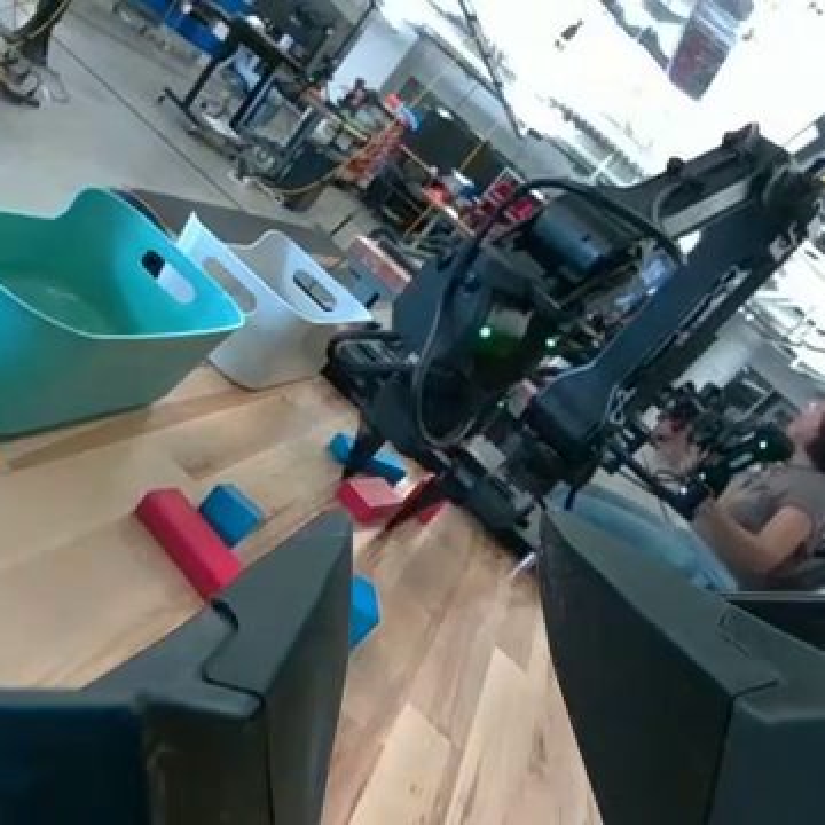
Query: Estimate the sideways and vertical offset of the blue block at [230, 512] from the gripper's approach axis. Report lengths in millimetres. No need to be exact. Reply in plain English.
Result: In the tool frame, pointing the fingers straight at the blue block at [230, 512] calls for a shift of 100 millimeters left and 134 millimeters down.
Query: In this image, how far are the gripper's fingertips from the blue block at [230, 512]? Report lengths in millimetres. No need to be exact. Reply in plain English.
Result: The separation between the fingertips and the blue block at [230, 512] measures 321 millimeters.
